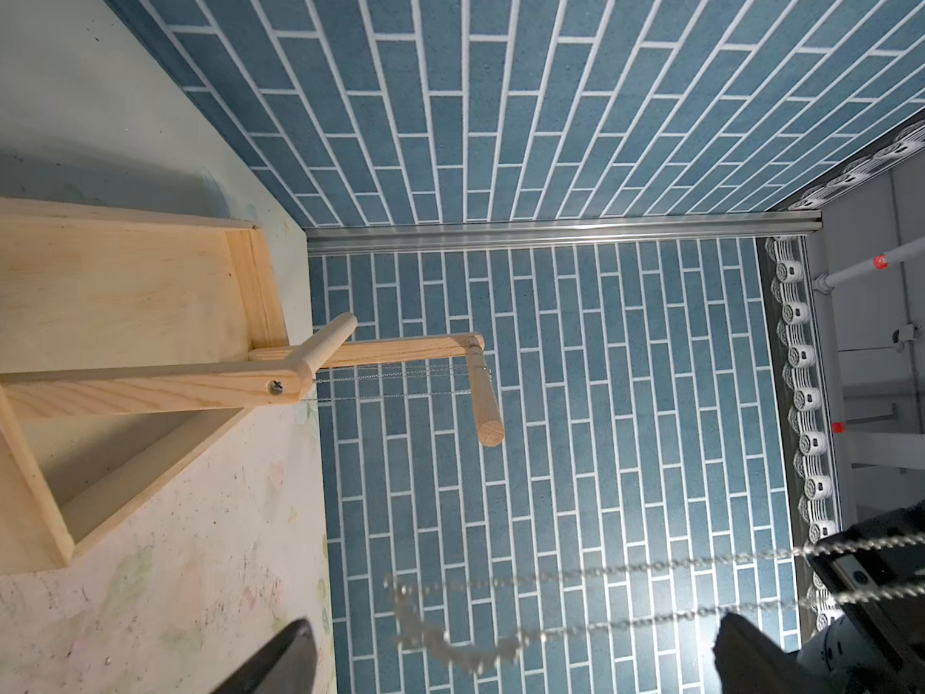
### Gripper needs to go left or right to reach the pale wooden jewelry display stand seen at column 103, row 301?
Left.

### What's the remaining forward stroke to the pale wooden jewelry display stand seen at column 103, row 301 (m)?
0.193 m.

